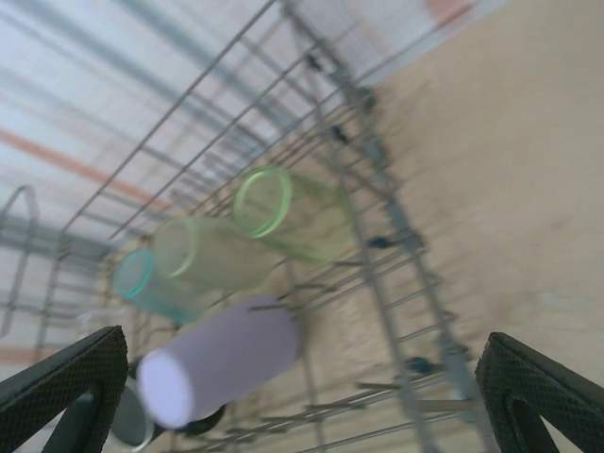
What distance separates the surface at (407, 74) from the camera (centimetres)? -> Around 43.5 cm
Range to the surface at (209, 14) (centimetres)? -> Around 42.9 cm
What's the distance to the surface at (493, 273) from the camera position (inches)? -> Around 11.7 in
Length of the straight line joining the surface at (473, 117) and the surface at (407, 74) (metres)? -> Around 0.115 m
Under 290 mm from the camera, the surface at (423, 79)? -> No
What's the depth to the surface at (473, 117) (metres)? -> Around 0.357 m
